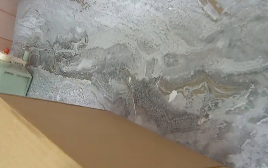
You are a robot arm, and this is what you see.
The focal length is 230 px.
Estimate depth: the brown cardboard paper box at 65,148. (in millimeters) Approximately 107 mm
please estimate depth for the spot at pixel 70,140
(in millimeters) Approximately 121 mm
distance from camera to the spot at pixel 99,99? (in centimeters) Approximately 31.5 cm
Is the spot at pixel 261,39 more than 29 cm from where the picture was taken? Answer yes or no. No
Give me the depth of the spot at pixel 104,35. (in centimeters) Approximately 33.1 cm
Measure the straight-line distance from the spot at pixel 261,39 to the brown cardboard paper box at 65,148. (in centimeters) Approximately 18.3 cm
